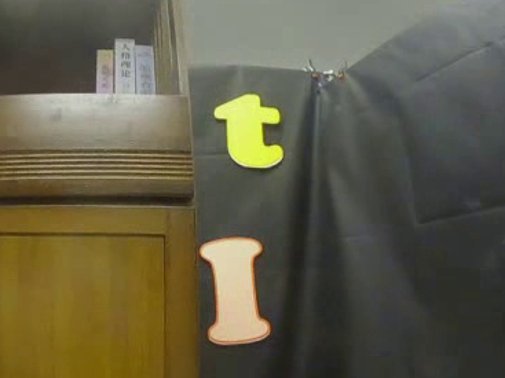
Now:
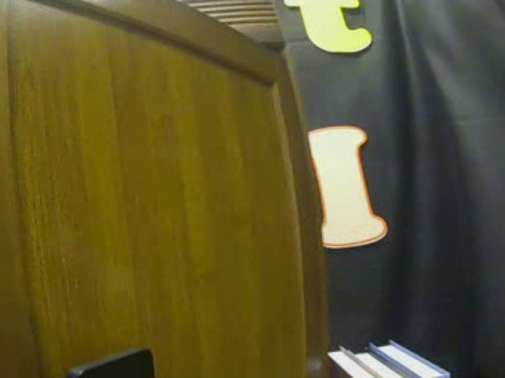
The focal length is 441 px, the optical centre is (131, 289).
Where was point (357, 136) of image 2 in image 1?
[253, 248]
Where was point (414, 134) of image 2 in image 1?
[306, 246]
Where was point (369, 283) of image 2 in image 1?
[253, 375]
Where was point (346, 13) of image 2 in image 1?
[266, 128]
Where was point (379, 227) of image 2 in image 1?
[263, 328]
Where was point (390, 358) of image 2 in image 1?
out of view
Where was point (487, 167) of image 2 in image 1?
[364, 277]
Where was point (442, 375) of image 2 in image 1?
out of view
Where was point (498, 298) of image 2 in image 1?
out of view
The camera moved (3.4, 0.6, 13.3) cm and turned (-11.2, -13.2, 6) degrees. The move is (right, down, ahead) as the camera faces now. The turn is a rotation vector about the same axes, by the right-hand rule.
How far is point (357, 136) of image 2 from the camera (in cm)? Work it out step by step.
In image 1: (253, 248)
Lens distortion: too large to triangulate
Estimated depth: about 91.9 cm
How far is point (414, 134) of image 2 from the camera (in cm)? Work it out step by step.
In image 1: (306, 246)
Lens distortion: too large to triangulate
Estimated depth: about 86.7 cm
